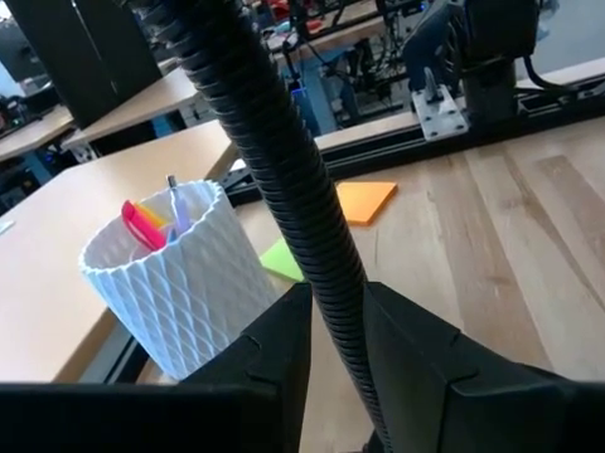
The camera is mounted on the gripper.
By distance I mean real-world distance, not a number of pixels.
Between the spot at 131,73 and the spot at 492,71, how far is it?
Straight line: 2538 millimetres.
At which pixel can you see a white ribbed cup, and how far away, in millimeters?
183,296, 278 millimetres
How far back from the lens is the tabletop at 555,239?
Maybe 319 millimetres.
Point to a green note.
281,262
